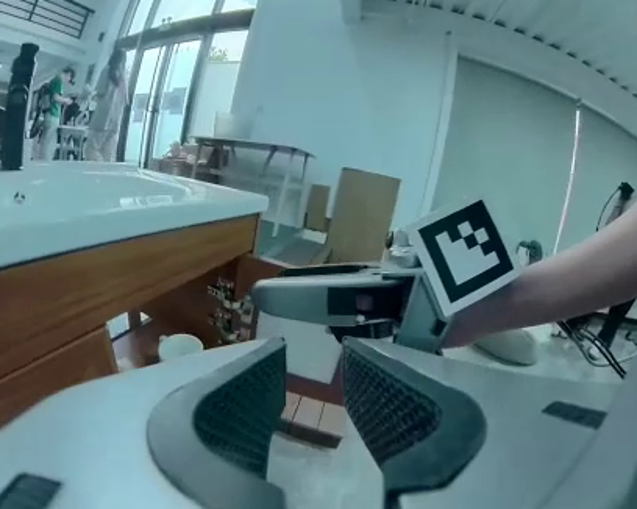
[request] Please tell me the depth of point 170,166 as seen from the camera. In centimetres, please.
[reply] 190.0 cm
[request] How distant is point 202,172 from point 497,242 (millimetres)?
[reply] 2510 mm
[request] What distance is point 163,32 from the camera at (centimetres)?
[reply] 239.3 cm
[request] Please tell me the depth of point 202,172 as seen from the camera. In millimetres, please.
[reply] 2129 mm
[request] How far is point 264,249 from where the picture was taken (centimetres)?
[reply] 165.2 cm
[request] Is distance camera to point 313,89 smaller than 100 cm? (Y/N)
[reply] N
